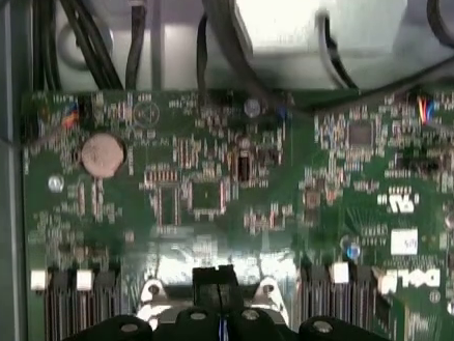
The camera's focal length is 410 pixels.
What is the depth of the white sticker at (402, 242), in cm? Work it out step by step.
True span ~ 1.3 cm
Edges: (391, 242), (417, 242)
Span in pixels = 417 - 391 = 26 px
Distance from the camera = focal length * true span / span in pixels = 410 * 1.3 / 26 = 20.5 cm
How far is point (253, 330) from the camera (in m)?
0.10
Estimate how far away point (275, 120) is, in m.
0.20
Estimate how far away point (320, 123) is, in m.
0.20
